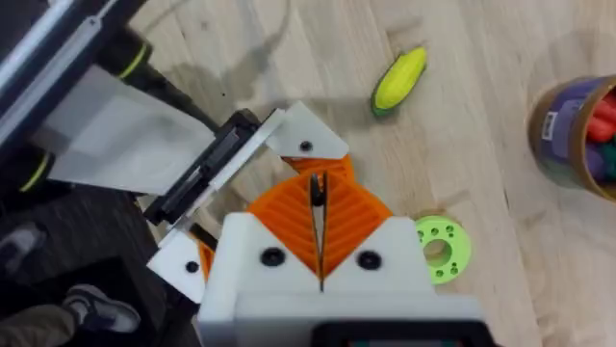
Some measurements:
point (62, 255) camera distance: 1306 mm
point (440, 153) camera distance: 449 mm
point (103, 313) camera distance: 1289 mm
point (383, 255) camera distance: 127 mm
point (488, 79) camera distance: 438 mm
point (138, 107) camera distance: 178 mm
